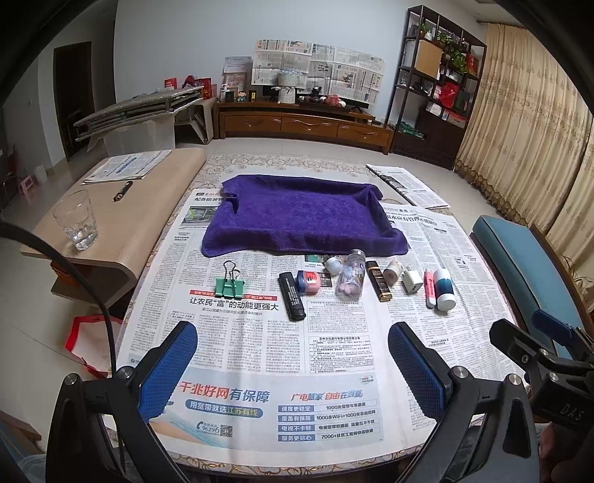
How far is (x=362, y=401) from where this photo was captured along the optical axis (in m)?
0.23

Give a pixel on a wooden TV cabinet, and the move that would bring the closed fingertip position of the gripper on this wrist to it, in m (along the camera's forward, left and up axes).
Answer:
(304, 125), offset (1.824, -0.113, 1.334)

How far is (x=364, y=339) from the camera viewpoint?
298 mm

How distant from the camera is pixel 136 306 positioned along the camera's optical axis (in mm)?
289

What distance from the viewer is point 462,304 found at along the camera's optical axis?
34.9 centimetres

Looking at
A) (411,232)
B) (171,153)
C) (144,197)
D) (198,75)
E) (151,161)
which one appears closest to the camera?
(144,197)

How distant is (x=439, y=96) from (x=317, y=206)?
8.465 feet

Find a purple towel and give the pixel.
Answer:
(303,216)

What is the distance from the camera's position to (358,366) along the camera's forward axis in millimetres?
270

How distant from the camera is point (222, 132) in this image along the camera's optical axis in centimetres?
195.2

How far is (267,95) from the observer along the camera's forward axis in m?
1.83

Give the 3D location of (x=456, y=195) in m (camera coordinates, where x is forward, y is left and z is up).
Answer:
(1.790, -1.621, 0.626)

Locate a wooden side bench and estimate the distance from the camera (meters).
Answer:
(149, 208), 0.391 meters

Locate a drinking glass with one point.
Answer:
[76, 219]

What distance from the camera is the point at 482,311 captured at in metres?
0.34

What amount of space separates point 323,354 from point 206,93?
2.44 m

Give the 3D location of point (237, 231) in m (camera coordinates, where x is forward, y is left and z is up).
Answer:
(0.376, 0.094, 0.045)

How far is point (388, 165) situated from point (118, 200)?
217.3 centimetres

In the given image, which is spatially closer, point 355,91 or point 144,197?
point 144,197

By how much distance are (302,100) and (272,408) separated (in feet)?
7.58

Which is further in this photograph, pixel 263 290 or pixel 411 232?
pixel 411 232
